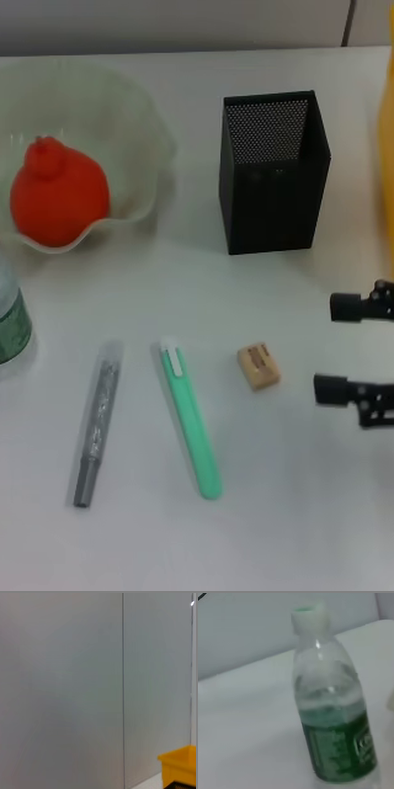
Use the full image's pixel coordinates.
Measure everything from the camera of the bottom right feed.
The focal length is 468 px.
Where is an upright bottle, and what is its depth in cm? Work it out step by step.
Pixel: (333, 726)
Endpoints: (299, 715), (364, 699)
Size in pixels = sqrt((364 - 299)^2 + (715 - 699)^2) = 67 px
Physical size: about 5.7 cm
Depth = focal length * physical size / size in pixels = 468 * 5.7 / 67 = 39.8 cm
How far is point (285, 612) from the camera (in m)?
0.912
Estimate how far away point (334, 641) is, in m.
0.407
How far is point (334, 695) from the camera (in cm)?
39.3
